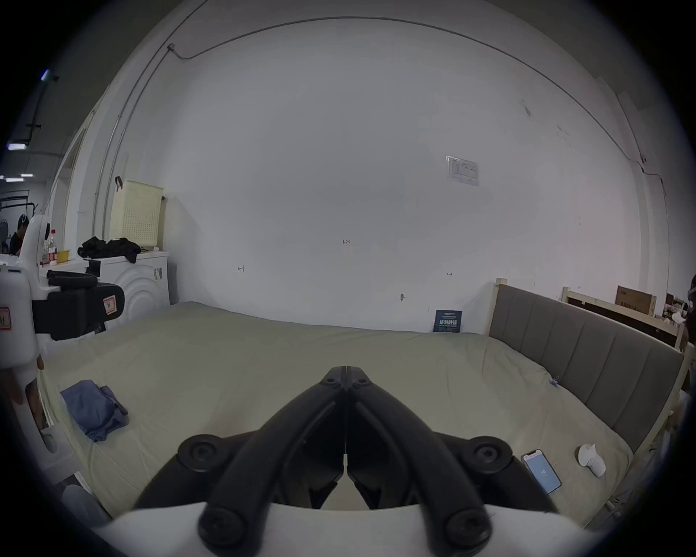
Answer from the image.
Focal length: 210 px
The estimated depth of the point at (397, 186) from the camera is 41 inches.
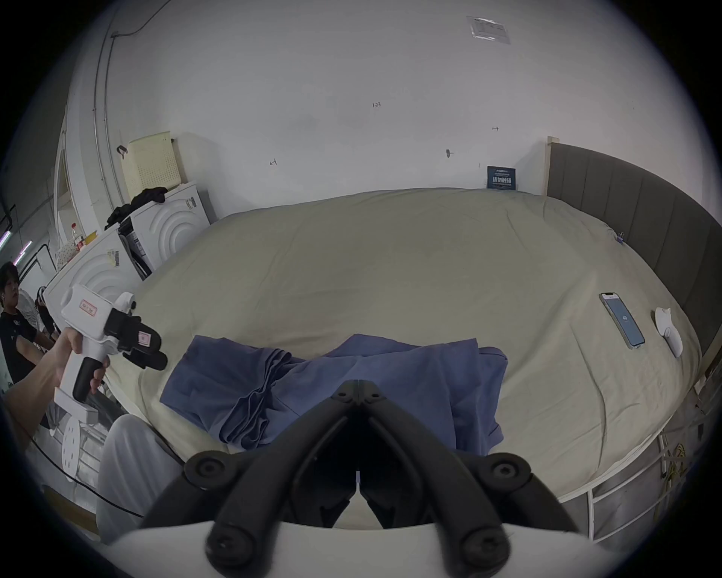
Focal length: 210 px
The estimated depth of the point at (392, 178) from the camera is 41 inches.
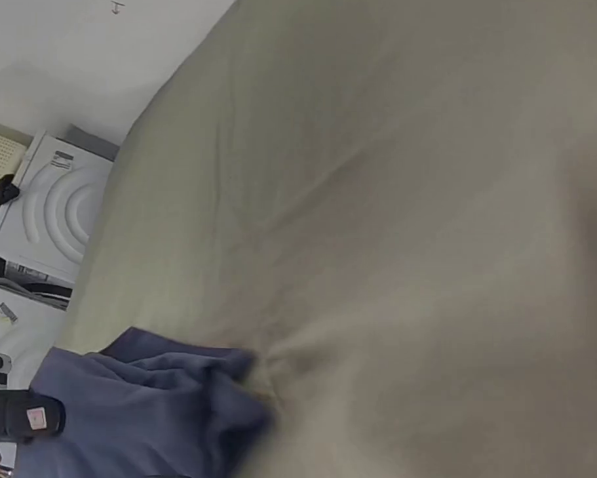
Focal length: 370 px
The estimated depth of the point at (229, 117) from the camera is 18 inches.
